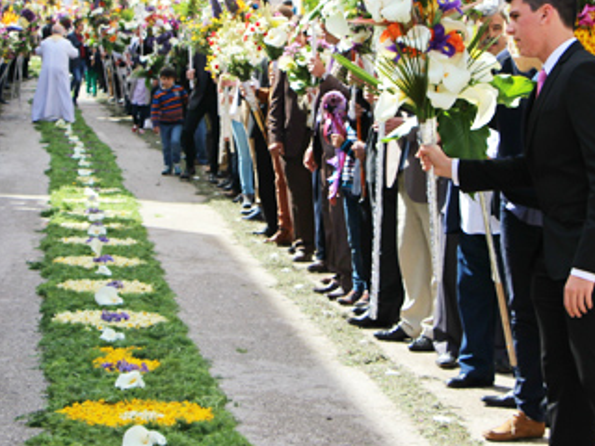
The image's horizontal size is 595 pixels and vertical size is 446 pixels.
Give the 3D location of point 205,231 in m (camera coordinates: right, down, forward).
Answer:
(-1.04, 0.10, 13.96)

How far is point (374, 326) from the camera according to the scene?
30.7ft

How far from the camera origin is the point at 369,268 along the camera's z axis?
9.85 metres

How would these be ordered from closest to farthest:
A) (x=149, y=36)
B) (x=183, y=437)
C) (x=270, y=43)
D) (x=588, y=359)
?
(x=588, y=359) → (x=183, y=437) → (x=270, y=43) → (x=149, y=36)

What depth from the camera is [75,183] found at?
17167 millimetres

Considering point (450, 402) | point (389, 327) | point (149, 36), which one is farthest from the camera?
point (149, 36)

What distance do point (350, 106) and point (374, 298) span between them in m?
1.61

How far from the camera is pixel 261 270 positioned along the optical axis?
1170 centimetres

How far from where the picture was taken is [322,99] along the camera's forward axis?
34.0 feet

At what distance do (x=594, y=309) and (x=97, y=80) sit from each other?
32868 mm

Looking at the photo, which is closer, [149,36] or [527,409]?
[527,409]

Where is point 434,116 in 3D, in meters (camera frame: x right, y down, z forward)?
(0.67, -0.53, 6.19)

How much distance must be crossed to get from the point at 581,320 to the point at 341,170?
204 inches

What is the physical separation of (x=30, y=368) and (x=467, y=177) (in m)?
3.44

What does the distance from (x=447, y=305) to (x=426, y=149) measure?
9.40 feet

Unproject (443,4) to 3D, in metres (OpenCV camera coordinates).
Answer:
(0.73, -1.09, 6.25)

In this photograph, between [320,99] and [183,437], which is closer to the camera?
[183,437]

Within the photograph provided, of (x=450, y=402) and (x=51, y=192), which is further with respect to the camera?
(x=51, y=192)

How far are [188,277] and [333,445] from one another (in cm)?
487

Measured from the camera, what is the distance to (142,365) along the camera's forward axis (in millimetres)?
7547

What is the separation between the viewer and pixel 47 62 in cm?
2442

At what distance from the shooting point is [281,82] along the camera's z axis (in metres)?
12.1

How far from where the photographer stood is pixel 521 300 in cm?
613
